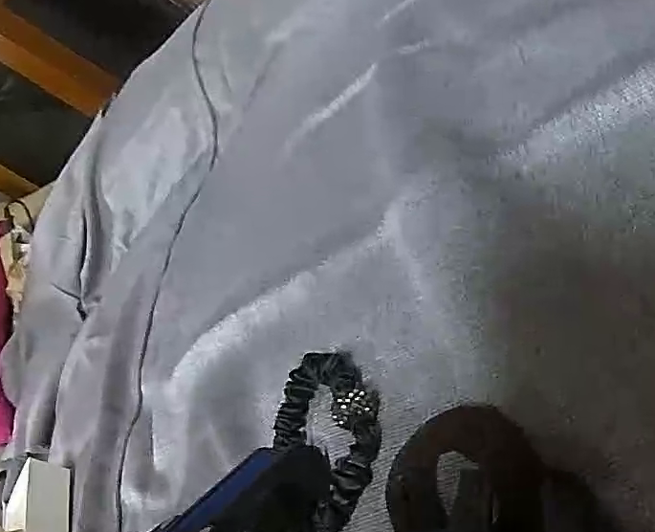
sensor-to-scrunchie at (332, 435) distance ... 18.1 cm.
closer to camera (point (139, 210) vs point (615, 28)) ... Point (615, 28).
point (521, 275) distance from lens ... 14.4 cm.
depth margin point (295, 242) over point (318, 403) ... 7.1 cm.
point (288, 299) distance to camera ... 24.4 cm.
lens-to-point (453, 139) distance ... 19.6 cm.
